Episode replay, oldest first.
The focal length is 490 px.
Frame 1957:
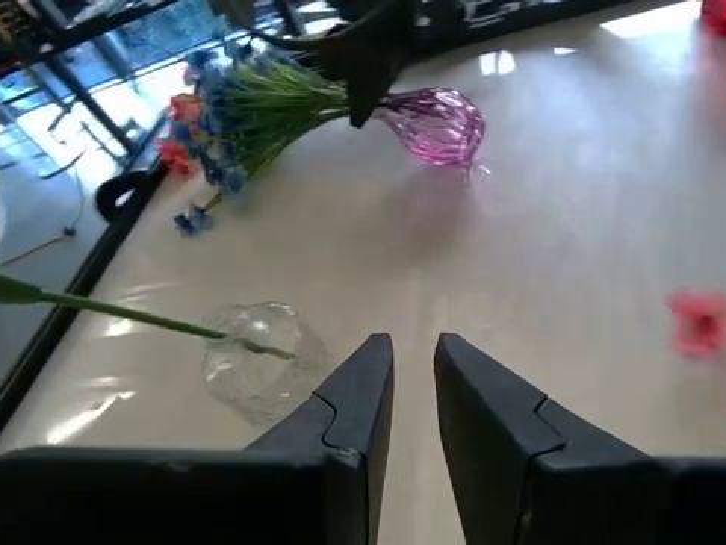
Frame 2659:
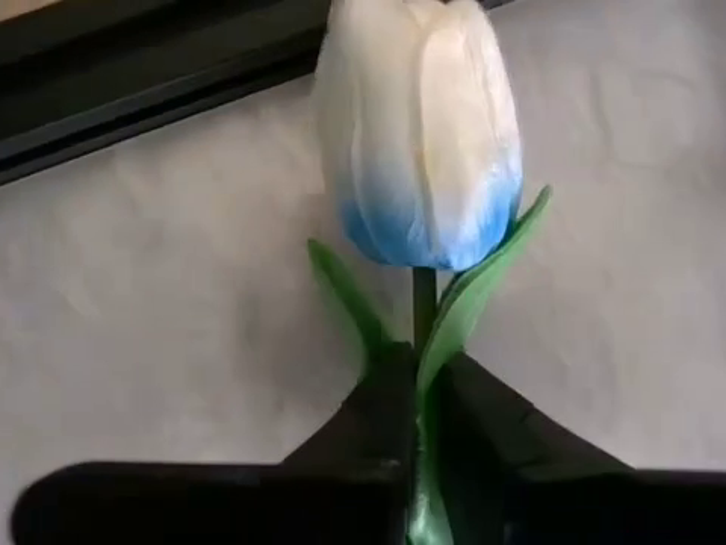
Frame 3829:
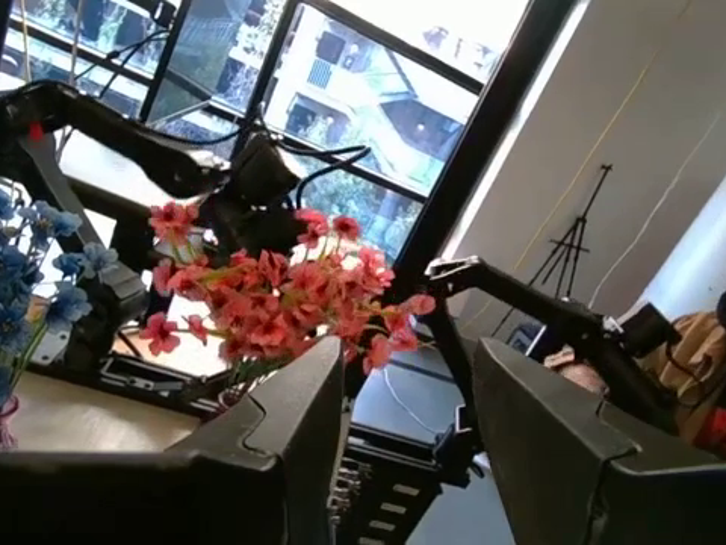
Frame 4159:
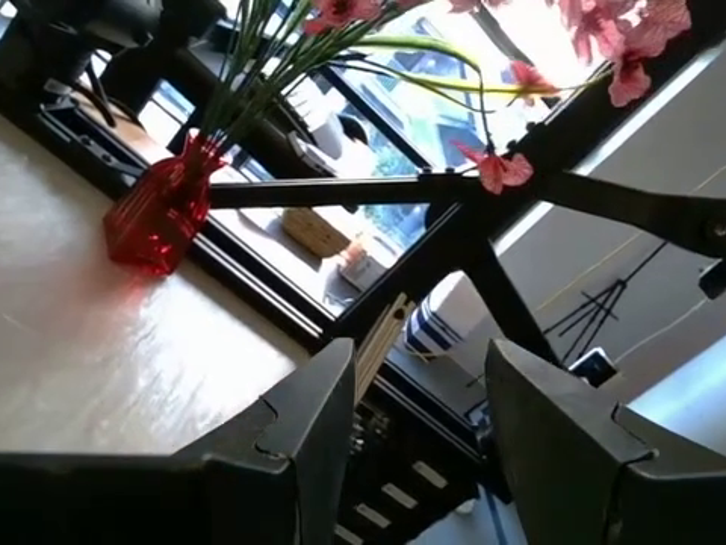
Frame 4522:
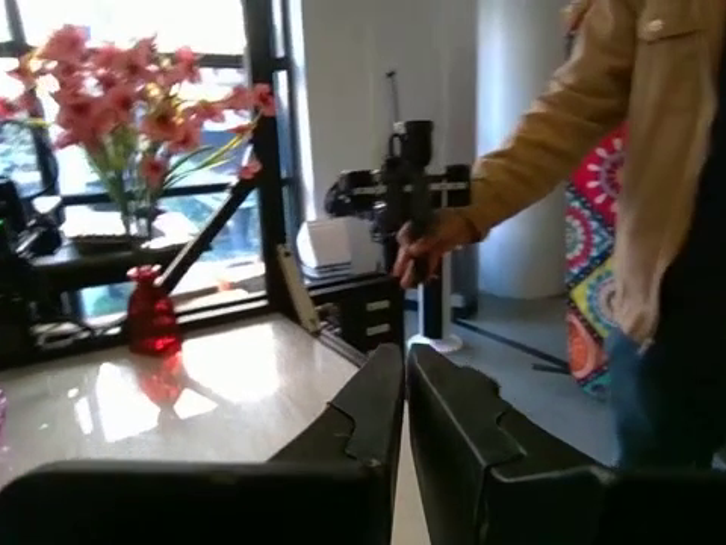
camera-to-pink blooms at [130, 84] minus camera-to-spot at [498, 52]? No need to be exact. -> -245 centimeters
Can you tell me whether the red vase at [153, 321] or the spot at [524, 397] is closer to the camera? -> the red vase at [153, 321]
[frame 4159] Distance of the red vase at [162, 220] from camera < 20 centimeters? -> no
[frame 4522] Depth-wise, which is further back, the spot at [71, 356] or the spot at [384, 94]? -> the spot at [384, 94]
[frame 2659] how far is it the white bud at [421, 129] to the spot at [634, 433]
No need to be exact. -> 8 centimeters
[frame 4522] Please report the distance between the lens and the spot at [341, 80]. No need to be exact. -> 307 centimeters
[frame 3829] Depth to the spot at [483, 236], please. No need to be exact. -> 306 centimeters
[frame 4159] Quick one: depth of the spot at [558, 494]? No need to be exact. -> 6 centimeters
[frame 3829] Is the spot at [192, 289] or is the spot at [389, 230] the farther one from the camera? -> the spot at [389, 230]
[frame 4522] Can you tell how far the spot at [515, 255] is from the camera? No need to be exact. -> 343 centimeters
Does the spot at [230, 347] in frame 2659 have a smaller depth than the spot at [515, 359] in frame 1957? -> yes
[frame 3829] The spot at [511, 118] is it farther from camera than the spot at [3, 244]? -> yes
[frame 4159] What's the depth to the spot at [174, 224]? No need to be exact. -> 38 centimeters
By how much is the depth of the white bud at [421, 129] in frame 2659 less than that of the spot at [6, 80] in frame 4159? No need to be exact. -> 31 centimeters
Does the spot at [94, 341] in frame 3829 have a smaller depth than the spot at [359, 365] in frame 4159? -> no
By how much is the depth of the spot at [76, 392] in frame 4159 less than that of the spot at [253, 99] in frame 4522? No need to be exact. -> 27 centimeters
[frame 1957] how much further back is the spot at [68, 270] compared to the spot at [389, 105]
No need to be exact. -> 192 centimeters
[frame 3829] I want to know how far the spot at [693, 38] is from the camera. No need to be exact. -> 259 centimeters
